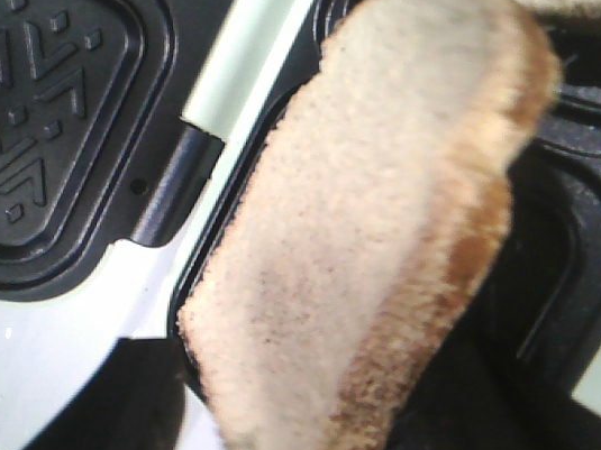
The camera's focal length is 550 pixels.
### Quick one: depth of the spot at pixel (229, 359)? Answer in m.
0.145 m.

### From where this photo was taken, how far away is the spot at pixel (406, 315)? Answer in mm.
106 mm.

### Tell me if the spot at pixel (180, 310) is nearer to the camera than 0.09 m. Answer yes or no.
No.

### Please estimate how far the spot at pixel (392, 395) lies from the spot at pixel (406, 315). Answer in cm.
1.6 cm.

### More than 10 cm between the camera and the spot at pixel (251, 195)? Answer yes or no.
Yes.

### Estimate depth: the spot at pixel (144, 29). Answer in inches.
7.7 in.

